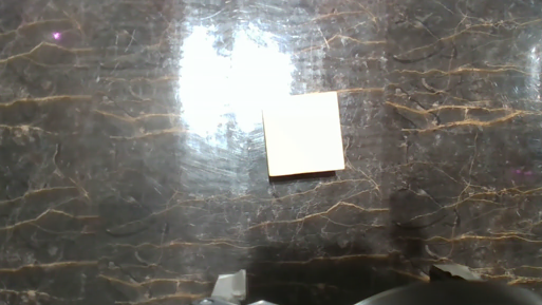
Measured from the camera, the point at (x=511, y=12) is 43 cm away.
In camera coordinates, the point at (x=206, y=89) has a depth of 42 cm.
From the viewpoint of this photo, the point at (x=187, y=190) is 42 cm away.
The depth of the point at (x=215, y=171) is 42 cm.
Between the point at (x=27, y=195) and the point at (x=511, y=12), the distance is 46 cm.
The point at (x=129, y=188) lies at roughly 42 cm from the camera.
